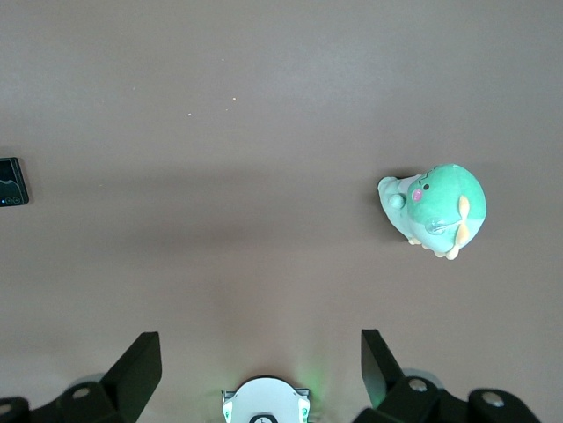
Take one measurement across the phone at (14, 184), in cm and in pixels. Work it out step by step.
Real size ≈ 8.5 cm
Edges: (14, 157), (14, 205)
Apparent size = 205 - 157 = 48 px
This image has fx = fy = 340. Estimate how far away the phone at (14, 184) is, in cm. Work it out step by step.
Distance from the camera = focal length * real size / apparent size = 340 * 8.5 / 48 = 60.2 cm
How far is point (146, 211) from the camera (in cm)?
61.9
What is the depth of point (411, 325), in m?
0.69
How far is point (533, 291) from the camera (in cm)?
67.7
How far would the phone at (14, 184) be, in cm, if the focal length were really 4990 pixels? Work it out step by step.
Distance from the camera = focal length * real size / apparent size = 4990 * 8.5 / 48 = 883.6 cm
